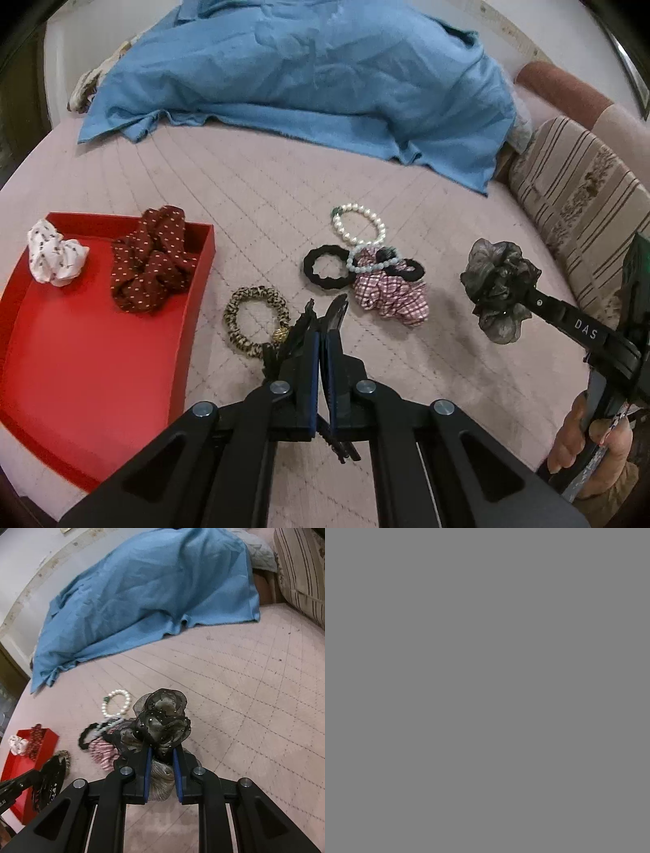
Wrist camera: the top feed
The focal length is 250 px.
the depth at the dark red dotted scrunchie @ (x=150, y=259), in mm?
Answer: Approximately 158 mm.
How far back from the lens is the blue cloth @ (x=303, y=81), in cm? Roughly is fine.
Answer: Close to 35 cm.
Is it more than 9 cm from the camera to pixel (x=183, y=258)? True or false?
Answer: True
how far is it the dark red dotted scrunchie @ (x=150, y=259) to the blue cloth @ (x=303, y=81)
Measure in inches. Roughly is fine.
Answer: It's about 16 in.
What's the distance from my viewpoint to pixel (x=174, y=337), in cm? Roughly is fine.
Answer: Depth: 16 cm.
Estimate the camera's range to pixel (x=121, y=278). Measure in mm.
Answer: The depth is 149 mm.
